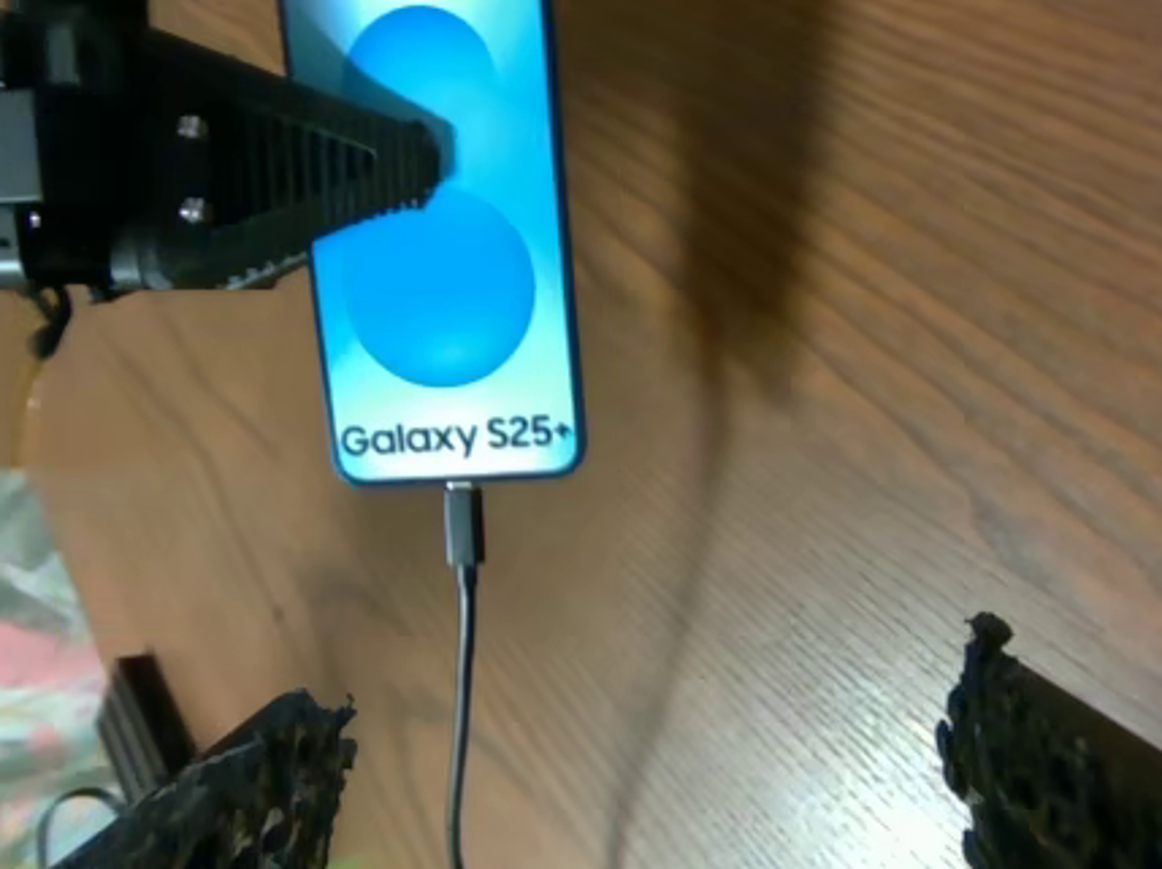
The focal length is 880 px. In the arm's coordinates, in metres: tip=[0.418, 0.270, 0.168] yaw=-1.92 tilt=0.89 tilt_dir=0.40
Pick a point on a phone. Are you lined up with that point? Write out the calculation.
Phone: pixel (415, 20)
Going straight down, the gripper lands at: (1047, 656)
Offset right in the picture ~ -0.106 m
Offset up in the picture ~ 0.160 m
Picture right, in the arm's axes = (cos(yaw), sin(yaw)) = (cos(-1.92), sin(-1.92)) = (-0.342, -0.940)
Picture up, in the arm's axes = (-sin(yaw), cos(yaw)) = (0.940, -0.342)
Move = offset right * picture right + offset up * picture up = -0.106 * (-0.342, -0.940) + 0.160 * (0.940, -0.342) = (0.187, 0.045) m
Goal = tip + move = (0.418, 0.270) + (0.187, 0.045) = (0.605, 0.315) m
Distance to move = sqrt(0.187**2 + 0.045**2) = 0.192 m
Lined up (within 0.02 m)? 0.192 >= 0.02, so no
